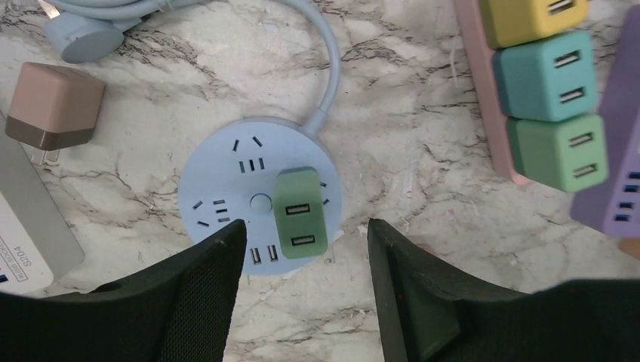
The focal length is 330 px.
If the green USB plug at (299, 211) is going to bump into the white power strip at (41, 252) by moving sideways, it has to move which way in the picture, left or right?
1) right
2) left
2
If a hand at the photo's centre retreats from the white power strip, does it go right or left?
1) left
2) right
2
